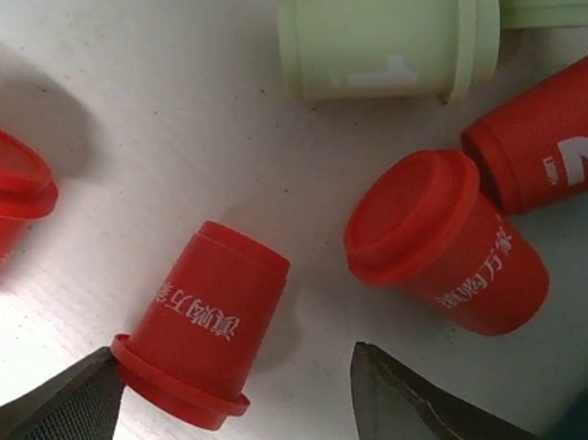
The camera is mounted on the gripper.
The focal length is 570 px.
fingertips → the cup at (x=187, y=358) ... 0.023 m
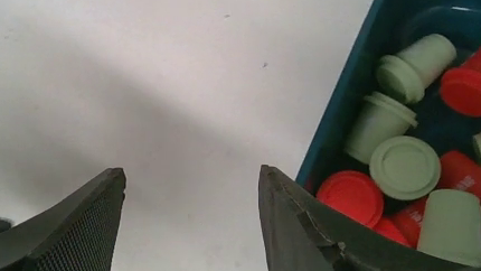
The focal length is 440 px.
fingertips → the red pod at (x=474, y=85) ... 0.206 m
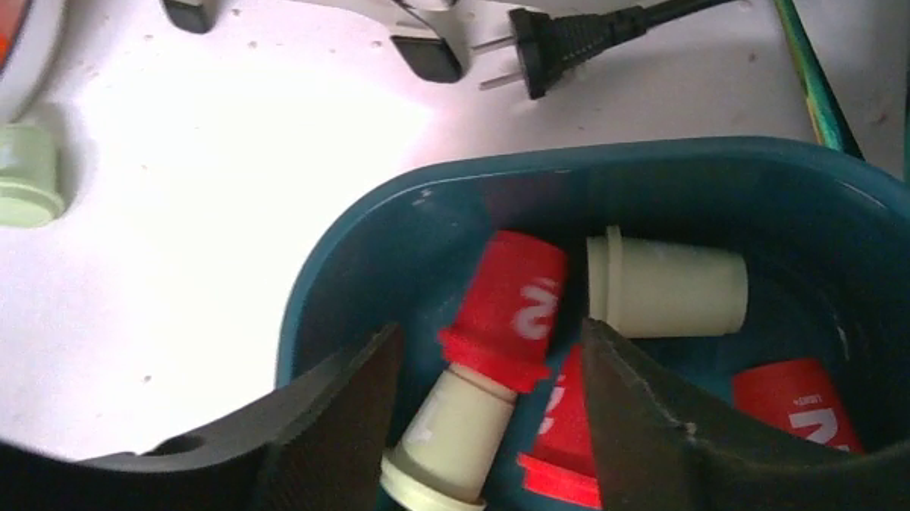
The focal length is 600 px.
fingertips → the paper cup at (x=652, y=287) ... 0.053 m
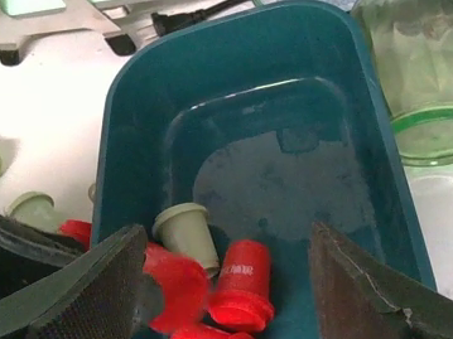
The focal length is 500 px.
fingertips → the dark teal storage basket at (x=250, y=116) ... 0.217 m
